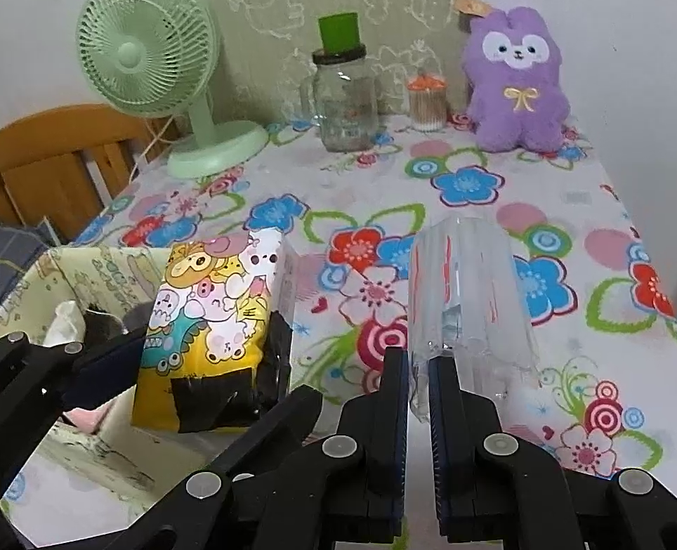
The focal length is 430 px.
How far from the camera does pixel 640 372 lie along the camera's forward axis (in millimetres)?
251

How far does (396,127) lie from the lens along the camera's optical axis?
0.626 m

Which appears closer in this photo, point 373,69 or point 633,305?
point 633,305

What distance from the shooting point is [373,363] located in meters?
0.313

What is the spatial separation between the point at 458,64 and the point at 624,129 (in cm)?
30.8

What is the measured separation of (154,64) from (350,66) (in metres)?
0.254

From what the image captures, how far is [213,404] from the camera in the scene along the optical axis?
0.122 m

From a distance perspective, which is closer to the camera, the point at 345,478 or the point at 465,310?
the point at 345,478

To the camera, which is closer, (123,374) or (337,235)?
(123,374)

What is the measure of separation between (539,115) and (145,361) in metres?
0.522

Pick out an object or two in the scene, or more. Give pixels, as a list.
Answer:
- clear plastic pack [468, 297]

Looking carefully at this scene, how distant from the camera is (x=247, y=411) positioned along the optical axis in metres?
0.119

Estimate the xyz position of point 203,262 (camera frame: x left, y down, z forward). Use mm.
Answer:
(49, -4, 153)

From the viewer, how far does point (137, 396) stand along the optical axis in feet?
0.427

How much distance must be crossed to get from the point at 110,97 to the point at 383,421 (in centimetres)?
60.8

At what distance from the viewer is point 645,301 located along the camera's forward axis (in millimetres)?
295

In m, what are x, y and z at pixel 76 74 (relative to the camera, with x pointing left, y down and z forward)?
(0.579, -0.404, 0.728)

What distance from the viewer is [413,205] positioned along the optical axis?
0.459 metres
